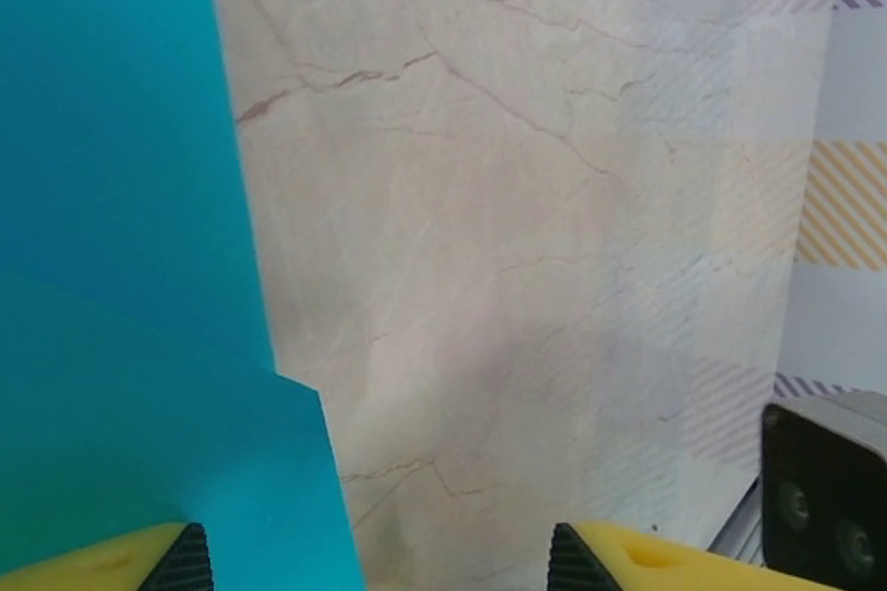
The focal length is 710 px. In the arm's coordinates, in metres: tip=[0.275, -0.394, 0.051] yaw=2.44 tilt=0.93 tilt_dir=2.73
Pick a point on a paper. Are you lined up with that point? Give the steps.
Paper: pixel (22, 218)
Going straight down, the gripper lands at: (262, 506)
Gap right in the image ≈ -0.025 m
Gap up in the image ≈ 0.045 m
Image right, in the arm's axes = (cos(yaw), sin(yaw)) = (cos(2.44), sin(2.44)) = (-0.764, 0.645)
Image up, in the arm's axes = (-sin(yaw), cos(yaw)) = (-0.645, -0.764)
Move = gap right * image right + gap up * image up = -0.025 * (-0.764, 0.645) + 0.045 * (-0.645, -0.764) = (-0.010, -0.051) m
Goal = tip + move = (0.275, -0.394) + (-0.010, -0.051) = (0.265, -0.445) m
Length of the move = sqrt((-0.010)^2 + (-0.051)^2) = 0.052 m
Lined up (within 0.02 m)? 0.052 >= 0.02, so no
